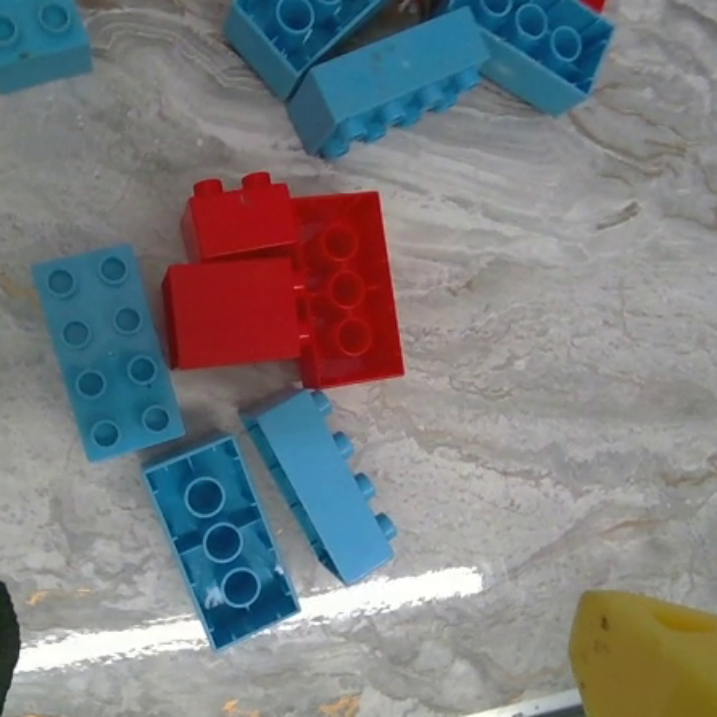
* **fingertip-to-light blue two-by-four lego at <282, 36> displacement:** 2 mm left, then 87 mm up, then 170 mm forward
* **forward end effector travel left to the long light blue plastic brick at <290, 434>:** 105 mm
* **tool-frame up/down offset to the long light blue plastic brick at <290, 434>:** 27 mm down
